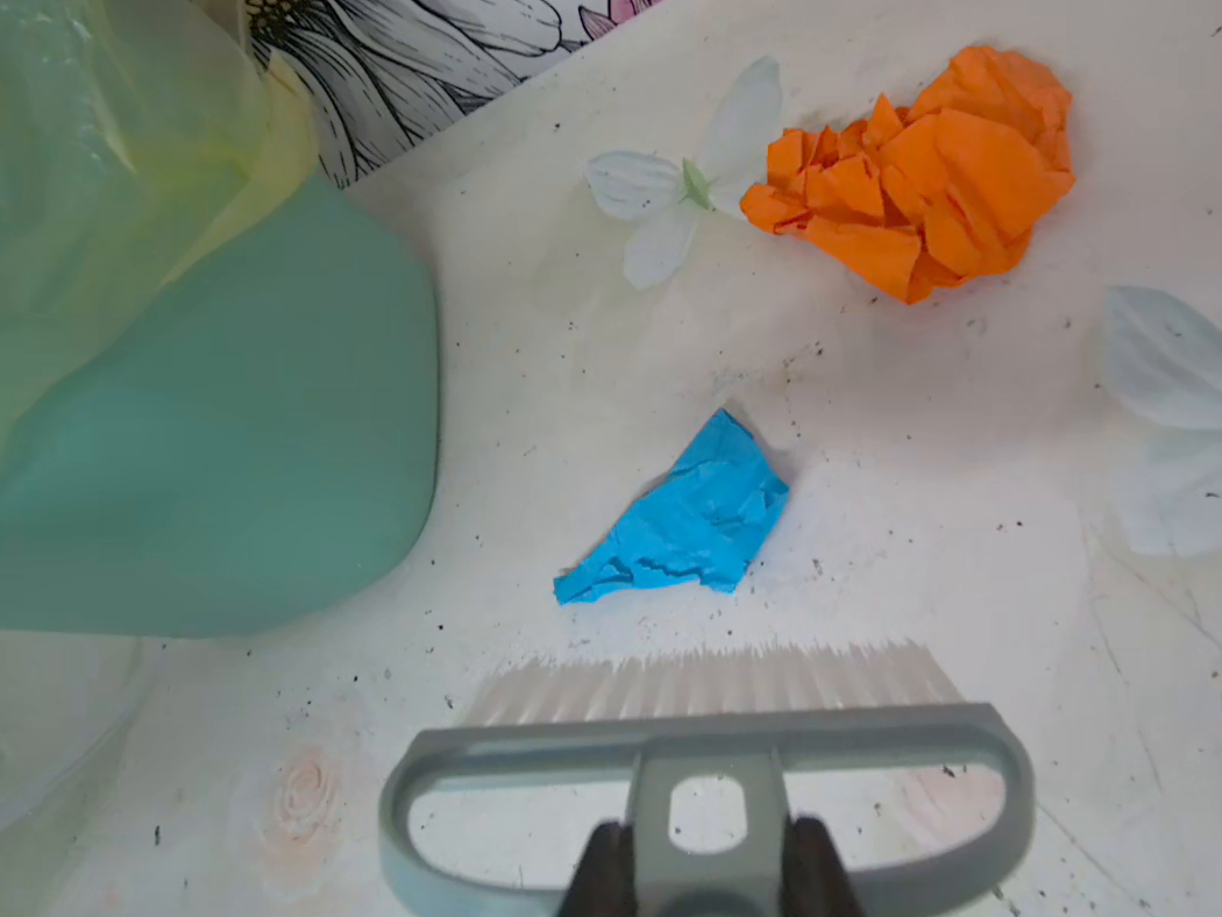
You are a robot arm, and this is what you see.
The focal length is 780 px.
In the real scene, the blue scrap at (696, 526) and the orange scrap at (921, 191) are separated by 6 inches, point to point.
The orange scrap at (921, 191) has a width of 4 inches.
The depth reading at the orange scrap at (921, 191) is 11 inches.
